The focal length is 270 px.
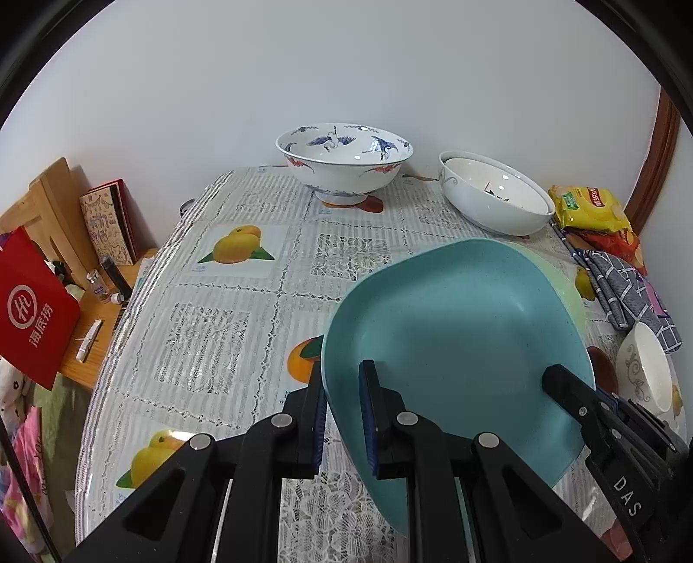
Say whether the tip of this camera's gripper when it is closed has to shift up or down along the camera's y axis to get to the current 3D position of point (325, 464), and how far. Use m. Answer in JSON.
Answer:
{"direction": "down", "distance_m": 0.073}

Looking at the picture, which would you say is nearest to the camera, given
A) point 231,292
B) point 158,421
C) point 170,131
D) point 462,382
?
point 462,382

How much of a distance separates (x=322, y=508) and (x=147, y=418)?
149 mm

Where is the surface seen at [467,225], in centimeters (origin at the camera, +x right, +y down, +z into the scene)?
(17.9, -10.8, 33.8)

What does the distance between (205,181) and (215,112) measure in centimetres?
14.5

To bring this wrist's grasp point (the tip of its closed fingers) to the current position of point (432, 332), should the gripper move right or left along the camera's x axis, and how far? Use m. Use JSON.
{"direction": "right", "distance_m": 0.051}

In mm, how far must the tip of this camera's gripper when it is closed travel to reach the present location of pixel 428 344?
50

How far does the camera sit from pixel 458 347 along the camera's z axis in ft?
0.457

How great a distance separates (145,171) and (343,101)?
430mm

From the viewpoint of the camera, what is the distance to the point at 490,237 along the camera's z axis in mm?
322

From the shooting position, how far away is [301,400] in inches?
3.61

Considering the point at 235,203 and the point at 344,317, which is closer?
the point at 344,317

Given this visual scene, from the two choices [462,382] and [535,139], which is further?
[535,139]

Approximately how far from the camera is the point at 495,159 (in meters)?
0.385

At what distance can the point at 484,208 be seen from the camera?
0.935 feet

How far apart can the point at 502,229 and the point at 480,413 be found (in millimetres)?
276

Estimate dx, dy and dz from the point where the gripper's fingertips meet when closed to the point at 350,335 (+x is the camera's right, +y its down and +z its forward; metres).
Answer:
(0.005, -0.018, 0.004)

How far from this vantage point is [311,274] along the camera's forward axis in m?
0.256

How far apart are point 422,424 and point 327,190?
0.288m

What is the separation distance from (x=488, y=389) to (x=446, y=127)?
0.425 metres

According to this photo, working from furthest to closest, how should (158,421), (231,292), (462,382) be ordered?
(231,292), (158,421), (462,382)

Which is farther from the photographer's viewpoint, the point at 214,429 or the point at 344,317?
the point at 214,429

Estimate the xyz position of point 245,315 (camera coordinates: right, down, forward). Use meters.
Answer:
(-0.085, 0.012, 0.224)

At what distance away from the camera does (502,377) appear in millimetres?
131

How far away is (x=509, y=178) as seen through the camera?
1.196 ft

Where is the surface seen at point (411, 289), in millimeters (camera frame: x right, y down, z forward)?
(39, -7, 147)

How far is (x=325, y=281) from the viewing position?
252 mm
